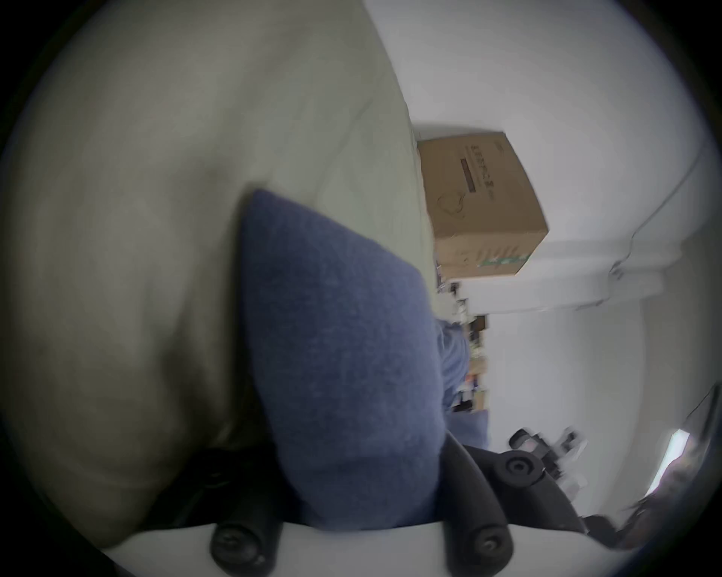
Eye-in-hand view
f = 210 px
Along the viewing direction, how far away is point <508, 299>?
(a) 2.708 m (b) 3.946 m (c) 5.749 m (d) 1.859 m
a
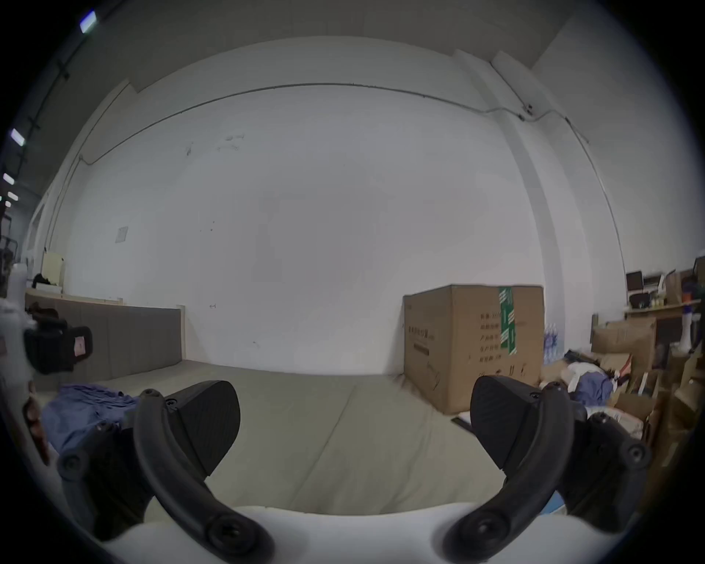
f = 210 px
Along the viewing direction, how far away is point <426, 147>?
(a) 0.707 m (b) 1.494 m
b
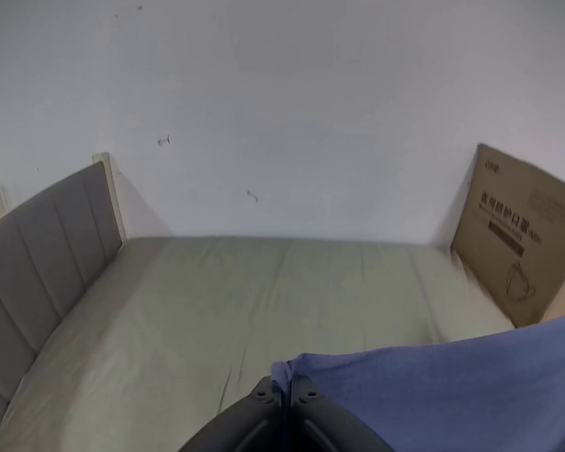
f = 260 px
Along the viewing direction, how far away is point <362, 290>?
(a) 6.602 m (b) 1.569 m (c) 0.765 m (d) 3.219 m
c
